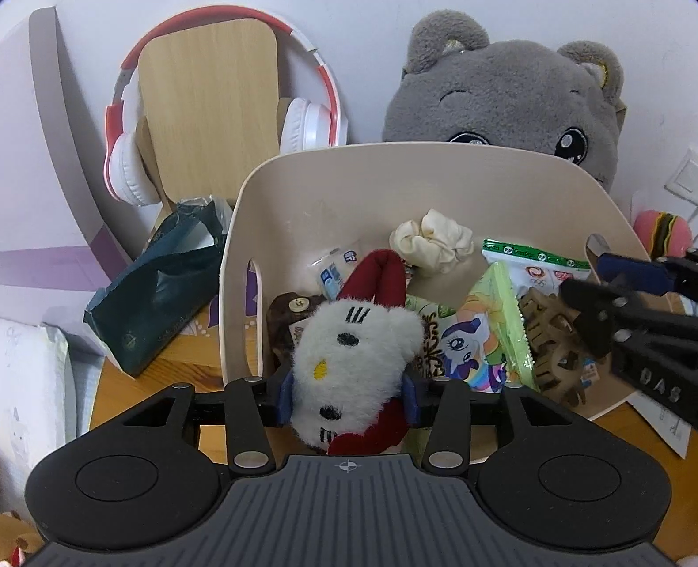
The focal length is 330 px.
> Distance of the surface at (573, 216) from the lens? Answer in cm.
Roughly 25.0 cm.
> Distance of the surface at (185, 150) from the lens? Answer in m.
It's 0.261 m away.
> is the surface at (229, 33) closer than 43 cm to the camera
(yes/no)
Yes.
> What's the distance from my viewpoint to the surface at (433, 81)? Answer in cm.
Approximately 21.5 cm.
